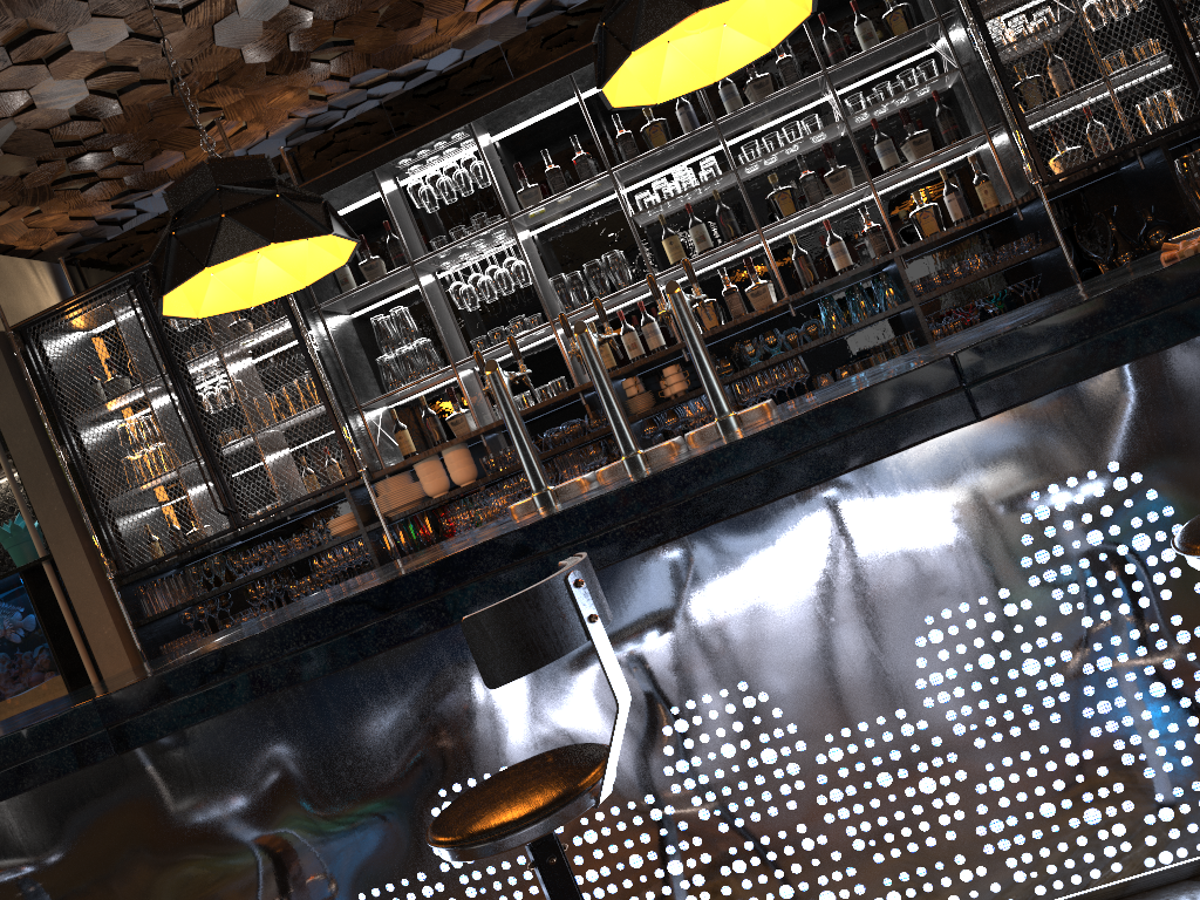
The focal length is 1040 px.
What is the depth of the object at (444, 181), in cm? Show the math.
Edge pixels: (439, 168), (448, 204)
Actual span ≈ 20.1 cm
Apparent span = √((448 − 439)² + (204 − 168)²) = 37 px
Depth = focal length × actual span ÷ apparent span = 1040 × 20.1 ÷ 37 = 565.0 cm
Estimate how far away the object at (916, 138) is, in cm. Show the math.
Edge pixels: (906, 109), (909, 162)
Actual span ≈ 25.8 cm
Apparent span = √((909 − 906)² + (162 − 109)²) = 53 px
Depth = focal length × actual span ÷ apparent span = 1040 × 25.8 ÷ 53 = 506.3 cm
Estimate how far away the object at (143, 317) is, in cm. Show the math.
Edge pixels: (135, 296), (149, 337)
Actual span ≈ 23.8 cm
Apparent span = √((149 − 135)² + (337 − 296)²) = 43 px
Depth = focal length × actual span ÷ apparent span = 1040 × 23.8 ÷ 43 = 575.6 cm
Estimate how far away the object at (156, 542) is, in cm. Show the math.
Edge pixels: (147, 524), (159, 559)
Actual span ≈ 21.4 cm
Apparent span = √((159 − 147)² + (559 − 524)²) = 37 px
Depth = focal length × actual span ÷ apparent span = 1040 × 21.4 ÷ 37 = 601.5 cm
